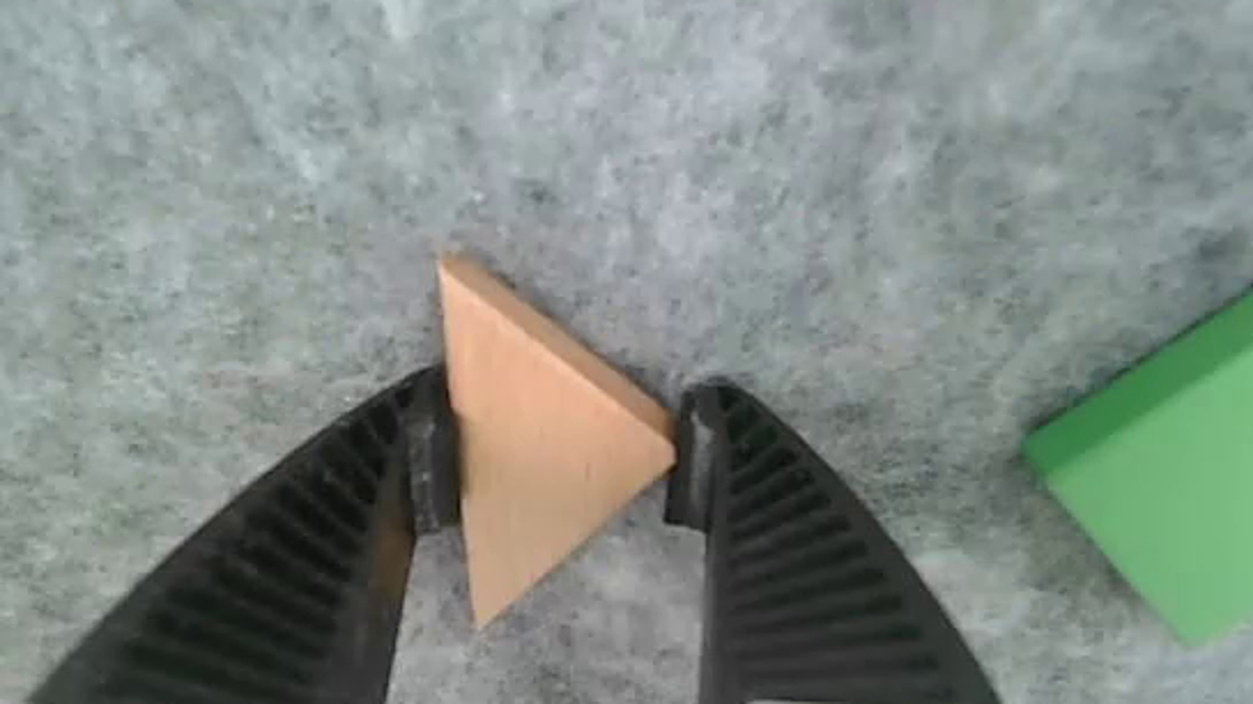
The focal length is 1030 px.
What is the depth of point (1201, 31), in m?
0.10
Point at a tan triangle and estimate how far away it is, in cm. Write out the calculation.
Position in the image: (523, 422)
Edges: (457, 441), (672, 418)
Apparent size = √((672 − 457)² + (441 − 418)²) = 216 px
True size ≈ 2.4 cm
Distance = focal length × true size ÷ apparent size = 1030 × 2.4 ÷ 216 = 11.4 cm
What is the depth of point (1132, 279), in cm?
11.4
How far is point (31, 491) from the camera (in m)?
0.13
